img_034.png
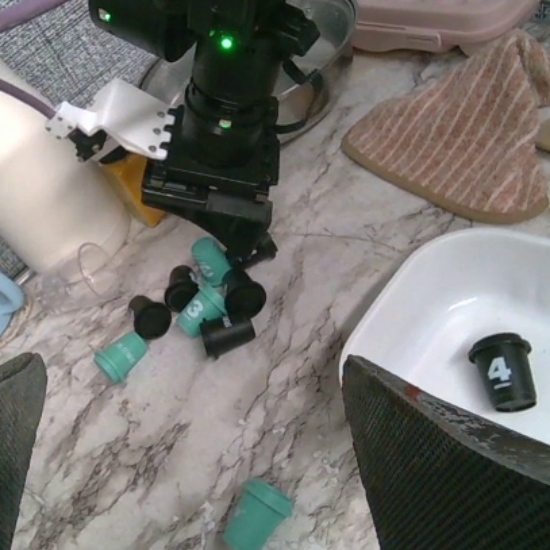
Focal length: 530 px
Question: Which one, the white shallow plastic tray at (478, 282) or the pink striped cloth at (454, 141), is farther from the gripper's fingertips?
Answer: pink striped cloth

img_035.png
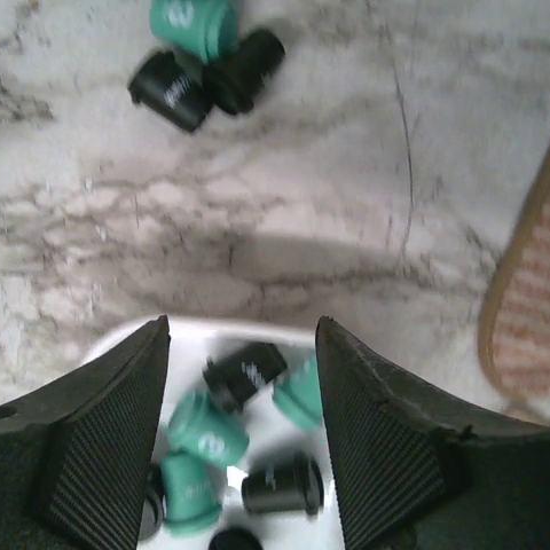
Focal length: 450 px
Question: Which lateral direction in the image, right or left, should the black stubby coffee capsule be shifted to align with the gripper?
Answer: right

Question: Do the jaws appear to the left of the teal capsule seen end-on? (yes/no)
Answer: No.

